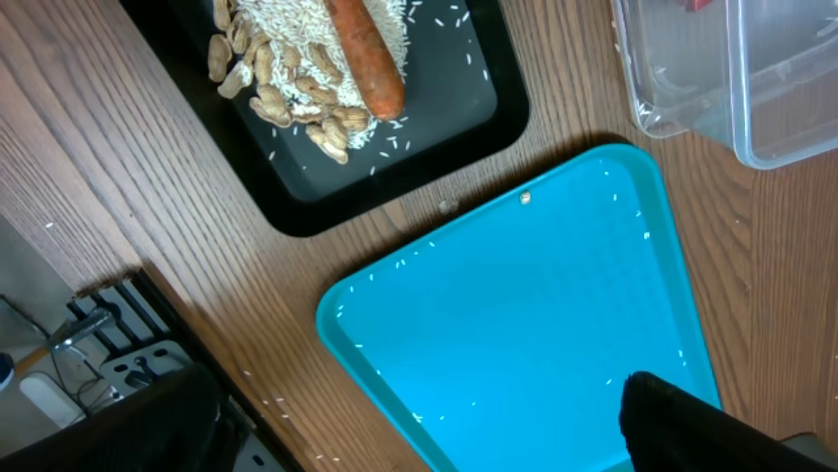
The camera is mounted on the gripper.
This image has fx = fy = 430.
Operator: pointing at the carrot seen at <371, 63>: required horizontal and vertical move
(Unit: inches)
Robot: 1.1 to the left; 2.1 up
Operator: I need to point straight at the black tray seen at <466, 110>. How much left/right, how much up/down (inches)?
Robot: 1.3 to the right; 0.8 up
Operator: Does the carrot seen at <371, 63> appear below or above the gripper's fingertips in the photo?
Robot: above
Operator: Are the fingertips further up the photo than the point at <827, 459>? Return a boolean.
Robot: true
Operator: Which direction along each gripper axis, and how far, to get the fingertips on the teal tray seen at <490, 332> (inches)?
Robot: 2.5 to the right; 7.0 down; 9.5 forward
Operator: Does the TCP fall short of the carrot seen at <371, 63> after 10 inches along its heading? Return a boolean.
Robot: false
